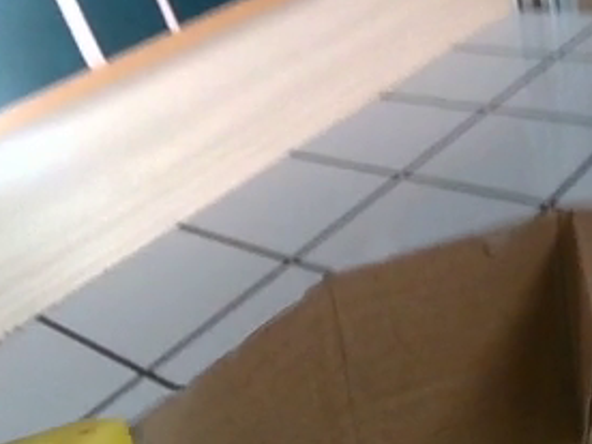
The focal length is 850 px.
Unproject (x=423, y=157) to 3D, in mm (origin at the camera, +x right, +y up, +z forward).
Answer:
(81, 41, 531)

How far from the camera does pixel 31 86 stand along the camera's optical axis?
0.444m

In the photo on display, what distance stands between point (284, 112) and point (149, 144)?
10.9 cm

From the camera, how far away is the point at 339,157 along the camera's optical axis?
55.8 centimetres

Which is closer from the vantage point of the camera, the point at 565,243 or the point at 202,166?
the point at 565,243

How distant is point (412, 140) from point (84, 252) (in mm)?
218

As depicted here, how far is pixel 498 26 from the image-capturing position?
2.352 ft

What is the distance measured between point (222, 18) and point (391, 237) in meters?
0.177

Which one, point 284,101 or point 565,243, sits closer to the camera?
point 565,243

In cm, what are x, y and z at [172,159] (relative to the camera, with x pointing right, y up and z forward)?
(-7.3, 3.8, 51.6)

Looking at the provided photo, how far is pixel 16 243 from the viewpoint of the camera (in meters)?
0.457

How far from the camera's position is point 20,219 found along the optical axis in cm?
45.6

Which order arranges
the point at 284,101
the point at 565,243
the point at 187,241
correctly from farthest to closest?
the point at 284,101, the point at 187,241, the point at 565,243

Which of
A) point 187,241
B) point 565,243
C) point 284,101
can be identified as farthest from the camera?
point 284,101

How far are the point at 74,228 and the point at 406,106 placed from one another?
0.841 ft

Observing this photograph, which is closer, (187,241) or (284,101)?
(187,241)

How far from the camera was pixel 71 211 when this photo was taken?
1.562 feet

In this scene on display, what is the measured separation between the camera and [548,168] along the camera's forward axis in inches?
19.01

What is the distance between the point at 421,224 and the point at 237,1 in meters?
0.186

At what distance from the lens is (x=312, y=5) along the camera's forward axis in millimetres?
572

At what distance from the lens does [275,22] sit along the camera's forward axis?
553 millimetres

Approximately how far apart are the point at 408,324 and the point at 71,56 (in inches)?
13.53

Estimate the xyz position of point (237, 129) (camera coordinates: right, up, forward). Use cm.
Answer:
(-3.7, 6.0, 54.7)
